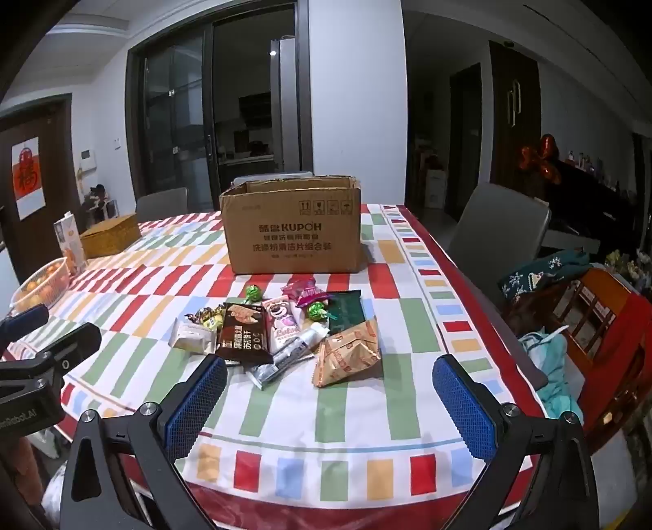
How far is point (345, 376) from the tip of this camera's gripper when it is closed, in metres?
0.132

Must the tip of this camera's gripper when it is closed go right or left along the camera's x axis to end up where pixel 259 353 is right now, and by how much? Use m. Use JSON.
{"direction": "left", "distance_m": 0.076}

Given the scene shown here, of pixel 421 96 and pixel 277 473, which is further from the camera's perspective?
pixel 421 96

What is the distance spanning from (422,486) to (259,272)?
0.407m

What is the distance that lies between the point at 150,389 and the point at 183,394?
0.241m

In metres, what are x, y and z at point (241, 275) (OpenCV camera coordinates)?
(-0.163, -0.010, 0.450)

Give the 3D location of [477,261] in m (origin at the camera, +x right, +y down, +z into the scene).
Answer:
(0.517, -0.069, 0.770)

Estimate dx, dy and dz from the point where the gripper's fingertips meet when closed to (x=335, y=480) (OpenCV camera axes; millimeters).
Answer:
(4, 126, 28)

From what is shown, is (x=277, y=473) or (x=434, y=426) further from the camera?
(x=434, y=426)

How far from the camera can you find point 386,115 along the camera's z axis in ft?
4.177

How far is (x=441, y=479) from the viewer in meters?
0.145

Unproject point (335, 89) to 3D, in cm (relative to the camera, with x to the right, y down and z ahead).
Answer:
(3.9, -115.8, 120.1)

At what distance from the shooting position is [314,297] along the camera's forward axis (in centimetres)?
34.6

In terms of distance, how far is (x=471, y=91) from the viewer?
2.001m

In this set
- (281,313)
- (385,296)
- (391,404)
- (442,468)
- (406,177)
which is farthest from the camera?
(406,177)

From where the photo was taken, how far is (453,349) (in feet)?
0.917

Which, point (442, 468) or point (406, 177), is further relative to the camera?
point (406, 177)

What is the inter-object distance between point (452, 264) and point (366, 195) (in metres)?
1.214

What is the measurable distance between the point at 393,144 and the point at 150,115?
1935mm

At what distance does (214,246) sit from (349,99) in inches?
50.18

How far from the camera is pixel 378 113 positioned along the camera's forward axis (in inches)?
50.03

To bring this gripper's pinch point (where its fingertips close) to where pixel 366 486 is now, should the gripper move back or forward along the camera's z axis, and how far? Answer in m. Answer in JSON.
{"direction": "forward", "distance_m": 0.021}

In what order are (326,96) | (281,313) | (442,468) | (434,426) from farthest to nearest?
(326,96) > (281,313) > (434,426) > (442,468)

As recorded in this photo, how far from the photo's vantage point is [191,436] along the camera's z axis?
0.067 meters

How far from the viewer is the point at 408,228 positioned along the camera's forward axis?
63.9 centimetres

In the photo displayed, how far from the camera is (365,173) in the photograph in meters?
1.482

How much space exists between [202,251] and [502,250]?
867mm
